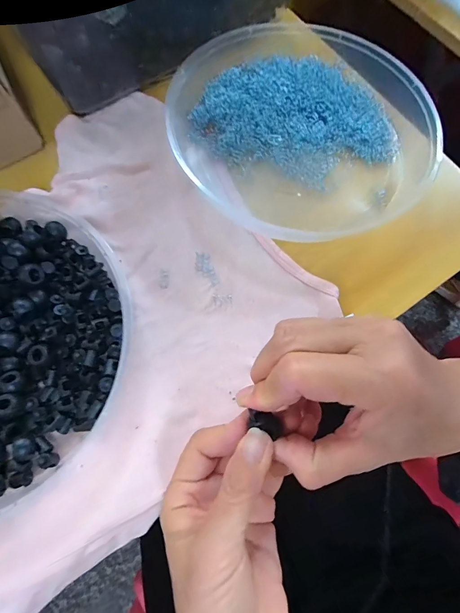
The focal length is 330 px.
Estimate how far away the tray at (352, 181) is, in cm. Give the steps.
Endpoints: (167, 130), (442, 130)
Actual size ≈ 25.4 cm
Size in pixels = 442 − 167 = 275 px
Depth = focal length × actual size / size in pixels = 330 × 25.4 / 275 = 30.5 cm
